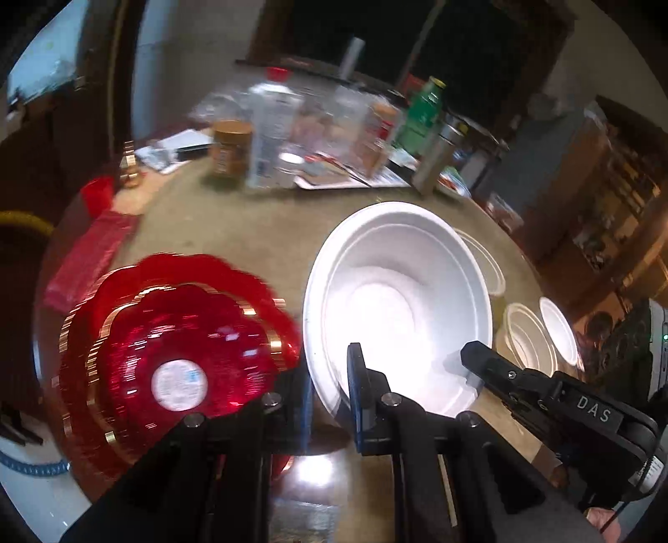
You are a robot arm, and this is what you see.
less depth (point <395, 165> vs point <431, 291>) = point <431, 291>
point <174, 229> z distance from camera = 30.0 cm
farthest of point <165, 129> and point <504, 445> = point <165, 129>
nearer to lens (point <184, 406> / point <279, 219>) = point <184, 406>
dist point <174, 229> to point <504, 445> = 38.4 cm
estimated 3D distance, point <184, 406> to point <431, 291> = 20.4 cm
